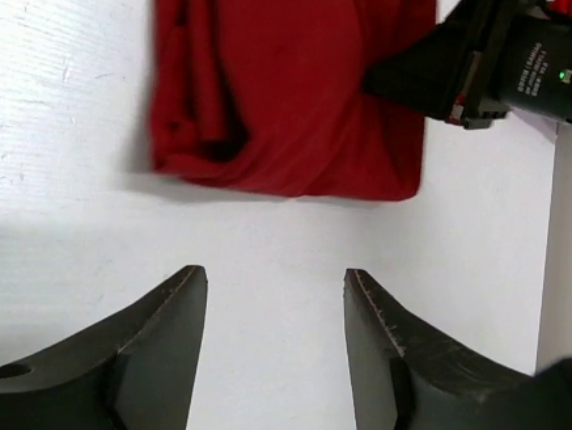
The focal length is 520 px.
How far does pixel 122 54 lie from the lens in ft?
0.89

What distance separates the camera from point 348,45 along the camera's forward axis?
1.230ft

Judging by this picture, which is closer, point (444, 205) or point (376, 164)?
point (376, 164)

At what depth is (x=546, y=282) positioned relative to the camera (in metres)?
0.77

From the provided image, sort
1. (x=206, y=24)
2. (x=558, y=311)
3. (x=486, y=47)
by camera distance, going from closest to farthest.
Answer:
(x=206, y=24), (x=486, y=47), (x=558, y=311)

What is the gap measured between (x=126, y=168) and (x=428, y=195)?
0.31 metres

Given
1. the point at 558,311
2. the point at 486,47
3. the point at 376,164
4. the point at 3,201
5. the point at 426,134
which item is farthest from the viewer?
the point at 558,311

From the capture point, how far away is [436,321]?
52.8 cm

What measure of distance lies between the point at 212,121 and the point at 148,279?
0.316 ft

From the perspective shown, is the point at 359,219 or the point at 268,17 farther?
the point at 359,219

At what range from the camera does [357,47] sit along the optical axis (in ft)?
1.28

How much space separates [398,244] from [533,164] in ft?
1.09

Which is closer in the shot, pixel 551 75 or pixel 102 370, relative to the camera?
pixel 102 370

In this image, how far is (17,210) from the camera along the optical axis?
240 mm

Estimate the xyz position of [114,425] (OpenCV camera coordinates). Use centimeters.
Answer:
(-2.6, 3.2, 7.8)

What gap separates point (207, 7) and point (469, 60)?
0.588 feet

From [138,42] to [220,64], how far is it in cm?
4.6

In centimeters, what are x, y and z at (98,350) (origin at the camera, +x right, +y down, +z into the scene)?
(-3.1, 2.3, 8.6)

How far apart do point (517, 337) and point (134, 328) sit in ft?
2.32

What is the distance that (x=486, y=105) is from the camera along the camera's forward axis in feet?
1.16

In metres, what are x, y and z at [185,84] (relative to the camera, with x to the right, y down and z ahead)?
(-0.057, -0.074, 0.293)

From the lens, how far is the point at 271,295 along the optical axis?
0.36 metres

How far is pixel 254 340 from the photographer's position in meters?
0.35
